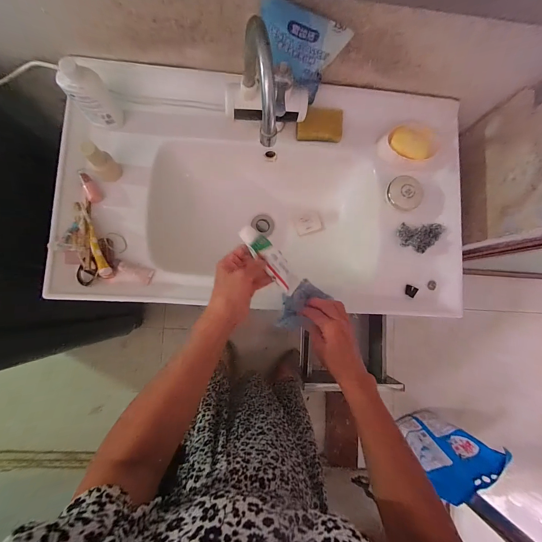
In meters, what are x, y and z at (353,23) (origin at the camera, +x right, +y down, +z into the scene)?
(0.131, -0.396, 0.446)

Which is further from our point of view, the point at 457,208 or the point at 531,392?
the point at 531,392

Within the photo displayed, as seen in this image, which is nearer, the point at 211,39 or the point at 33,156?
the point at 211,39

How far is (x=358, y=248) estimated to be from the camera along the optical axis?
2.103ft

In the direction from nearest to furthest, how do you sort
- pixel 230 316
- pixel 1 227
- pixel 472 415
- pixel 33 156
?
pixel 230 316
pixel 1 227
pixel 33 156
pixel 472 415

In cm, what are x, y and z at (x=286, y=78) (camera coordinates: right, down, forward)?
(2.5, -31.3, 45.2)

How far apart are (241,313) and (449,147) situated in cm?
55.2

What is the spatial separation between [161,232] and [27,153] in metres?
0.405

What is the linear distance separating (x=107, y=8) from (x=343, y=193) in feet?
1.731

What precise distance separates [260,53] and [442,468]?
1.342 metres

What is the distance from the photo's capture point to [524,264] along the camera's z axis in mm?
1470

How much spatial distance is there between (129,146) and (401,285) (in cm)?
62.9

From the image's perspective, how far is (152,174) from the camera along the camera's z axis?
54.4 cm

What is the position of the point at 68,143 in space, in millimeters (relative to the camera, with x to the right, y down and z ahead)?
(-380, -238, 511)

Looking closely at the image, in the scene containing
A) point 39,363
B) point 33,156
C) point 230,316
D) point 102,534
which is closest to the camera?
point 102,534

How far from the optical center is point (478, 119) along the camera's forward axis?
2.061 feet

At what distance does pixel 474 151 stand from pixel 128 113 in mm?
750

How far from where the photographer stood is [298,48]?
0.448m

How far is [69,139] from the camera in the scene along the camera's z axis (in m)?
0.511

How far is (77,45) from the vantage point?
1.647ft

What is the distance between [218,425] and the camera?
0.534m

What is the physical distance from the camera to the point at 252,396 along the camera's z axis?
0.719 m

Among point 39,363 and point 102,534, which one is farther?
point 39,363
